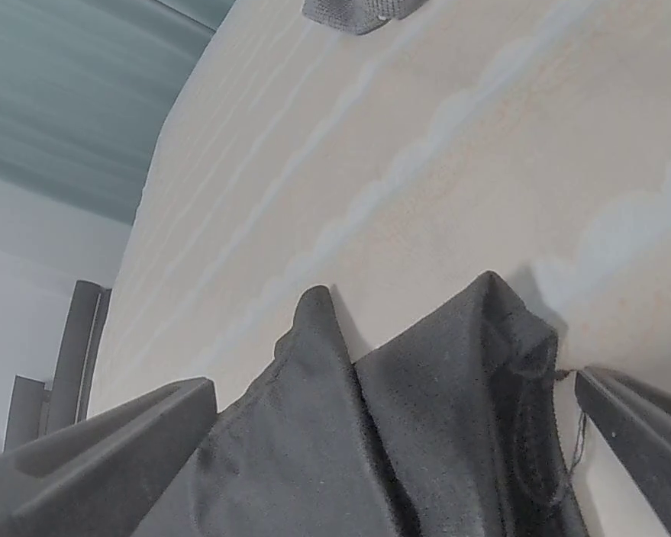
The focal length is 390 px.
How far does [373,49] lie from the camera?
0.209 meters

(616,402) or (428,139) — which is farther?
(428,139)

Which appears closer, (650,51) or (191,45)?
(650,51)

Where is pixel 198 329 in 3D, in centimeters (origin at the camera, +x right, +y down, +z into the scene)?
(-11.6, 5.4, 33.7)

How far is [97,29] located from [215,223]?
1.615m

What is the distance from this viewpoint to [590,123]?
94 mm

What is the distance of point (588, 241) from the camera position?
9.1cm

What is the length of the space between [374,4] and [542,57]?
0.388 ft

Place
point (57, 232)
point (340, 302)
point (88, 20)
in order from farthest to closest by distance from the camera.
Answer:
point (57, 232)
point (88, 20)
point (340, 302)

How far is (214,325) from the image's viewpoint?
30.5cm

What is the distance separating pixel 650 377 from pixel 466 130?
10.2 cm

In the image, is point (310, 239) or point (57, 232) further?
point (57, 232)

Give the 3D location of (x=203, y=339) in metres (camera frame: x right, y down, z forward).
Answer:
(-0.106, 0.059, 0.321)

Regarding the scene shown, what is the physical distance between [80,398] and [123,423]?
247.0 cm

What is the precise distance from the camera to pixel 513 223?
4.41 inches

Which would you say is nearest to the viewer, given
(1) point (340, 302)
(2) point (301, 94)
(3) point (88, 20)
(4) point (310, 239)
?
(1) point (340, 302)

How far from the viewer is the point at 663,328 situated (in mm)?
72

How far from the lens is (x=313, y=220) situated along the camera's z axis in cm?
21.5

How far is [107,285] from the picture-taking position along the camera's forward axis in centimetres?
235.0

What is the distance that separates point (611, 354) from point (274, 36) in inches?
18.99

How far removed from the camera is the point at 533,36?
115 mm

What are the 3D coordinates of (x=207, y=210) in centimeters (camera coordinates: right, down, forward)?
(-14.1, -6.0, 42.4)

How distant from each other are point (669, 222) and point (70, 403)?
8.405ft
